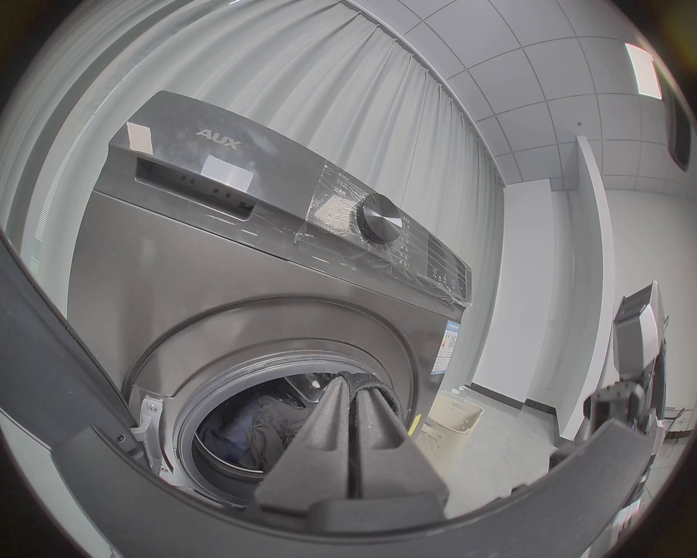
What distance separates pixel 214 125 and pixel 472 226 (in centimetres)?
195.8

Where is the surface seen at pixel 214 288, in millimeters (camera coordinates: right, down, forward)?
(-114, 9, 142)

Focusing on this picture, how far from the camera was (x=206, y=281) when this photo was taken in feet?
0.453

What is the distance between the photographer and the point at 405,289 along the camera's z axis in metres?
0.252

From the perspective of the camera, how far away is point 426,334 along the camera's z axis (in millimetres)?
294

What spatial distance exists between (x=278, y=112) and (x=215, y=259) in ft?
2.655

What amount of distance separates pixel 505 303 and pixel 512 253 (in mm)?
664

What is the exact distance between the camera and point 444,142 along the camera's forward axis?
1.237 metres

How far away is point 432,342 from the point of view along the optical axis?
1.010 feet

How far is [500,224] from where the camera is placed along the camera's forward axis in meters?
2.048

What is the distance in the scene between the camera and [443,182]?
4.046ft

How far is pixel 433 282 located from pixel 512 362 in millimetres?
2432

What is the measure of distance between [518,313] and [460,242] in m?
1.340

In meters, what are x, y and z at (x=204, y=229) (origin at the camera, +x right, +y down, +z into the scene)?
(-0.119, -0.041, 0.132)

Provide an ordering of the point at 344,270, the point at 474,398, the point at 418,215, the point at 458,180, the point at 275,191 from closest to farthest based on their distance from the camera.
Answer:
the point at 275,191, the point at 344,270, the point at 418,215, the point at 458,180, the point at 474,398

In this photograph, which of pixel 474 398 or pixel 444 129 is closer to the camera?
pixel 444 129

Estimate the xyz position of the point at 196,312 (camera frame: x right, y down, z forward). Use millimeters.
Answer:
(-131, 30, 136)

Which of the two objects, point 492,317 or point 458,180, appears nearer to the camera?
point 458,180

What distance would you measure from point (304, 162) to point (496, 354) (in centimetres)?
268.0

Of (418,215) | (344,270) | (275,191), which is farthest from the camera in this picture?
(418,215)

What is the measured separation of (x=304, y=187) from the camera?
0.557 feet

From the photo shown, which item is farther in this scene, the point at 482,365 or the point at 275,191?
the point at 482,365

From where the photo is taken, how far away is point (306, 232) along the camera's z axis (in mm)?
175
